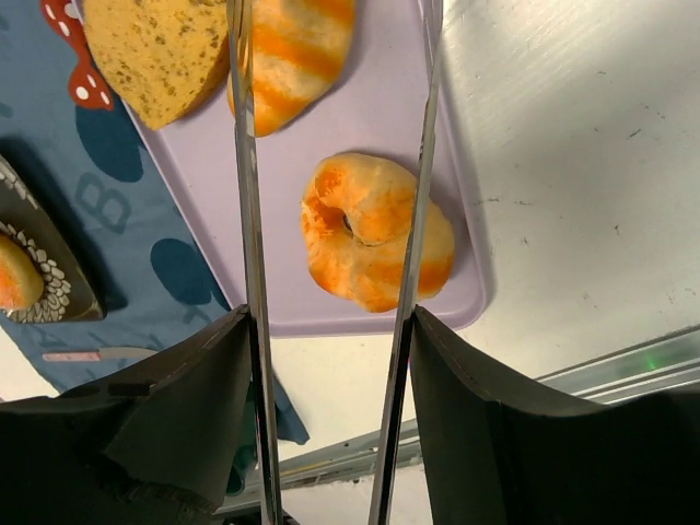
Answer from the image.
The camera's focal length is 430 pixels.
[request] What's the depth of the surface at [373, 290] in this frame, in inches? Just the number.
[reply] 10.7
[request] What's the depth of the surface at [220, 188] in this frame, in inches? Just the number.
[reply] 13.0
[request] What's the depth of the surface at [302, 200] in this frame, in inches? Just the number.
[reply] 11.6
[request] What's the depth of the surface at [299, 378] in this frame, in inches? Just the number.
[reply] 16.7
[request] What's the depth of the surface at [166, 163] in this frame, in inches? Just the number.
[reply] 13.0
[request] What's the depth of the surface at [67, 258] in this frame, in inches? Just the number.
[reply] 17.0
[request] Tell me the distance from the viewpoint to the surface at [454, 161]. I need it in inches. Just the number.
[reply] 10.1
